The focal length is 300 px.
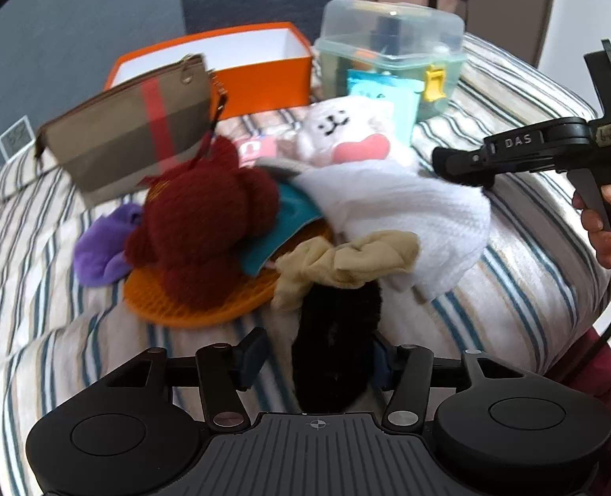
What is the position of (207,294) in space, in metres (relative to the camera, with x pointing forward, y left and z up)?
(0.156, 0.054, -0.025)

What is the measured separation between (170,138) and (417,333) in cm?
30.5

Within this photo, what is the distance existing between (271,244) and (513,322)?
0.169m

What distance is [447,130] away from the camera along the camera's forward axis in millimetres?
382

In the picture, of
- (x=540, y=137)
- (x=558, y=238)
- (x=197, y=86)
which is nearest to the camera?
(x=540, y=137)

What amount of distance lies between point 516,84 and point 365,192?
19.21 inches

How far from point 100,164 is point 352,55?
0.322 metres

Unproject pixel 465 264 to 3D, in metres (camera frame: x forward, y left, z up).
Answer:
(0.158, -0.095, -0.009)

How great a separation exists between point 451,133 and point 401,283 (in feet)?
1.059

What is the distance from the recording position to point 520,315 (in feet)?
0.538

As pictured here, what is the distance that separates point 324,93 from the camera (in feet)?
1.296

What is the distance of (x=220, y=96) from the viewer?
0.308m

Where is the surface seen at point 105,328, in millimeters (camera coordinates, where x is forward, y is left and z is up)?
(169, 142, -55)

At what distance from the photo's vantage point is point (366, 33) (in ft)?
0.915

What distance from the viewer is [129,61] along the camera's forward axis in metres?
0.383

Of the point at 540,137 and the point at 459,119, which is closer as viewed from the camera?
the point at 540,137

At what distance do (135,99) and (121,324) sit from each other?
237 mm

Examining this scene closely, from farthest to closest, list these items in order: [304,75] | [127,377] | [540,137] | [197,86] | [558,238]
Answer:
[304,75] > [197,86] > [558,238] > [540,137] > [127,377]

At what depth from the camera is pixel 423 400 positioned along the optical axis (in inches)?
2.56

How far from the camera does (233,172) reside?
6.72 inches

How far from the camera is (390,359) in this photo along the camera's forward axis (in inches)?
3.80

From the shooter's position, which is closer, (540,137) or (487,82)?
(540,137)

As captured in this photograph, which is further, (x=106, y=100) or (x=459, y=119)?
(x=459, y=119)
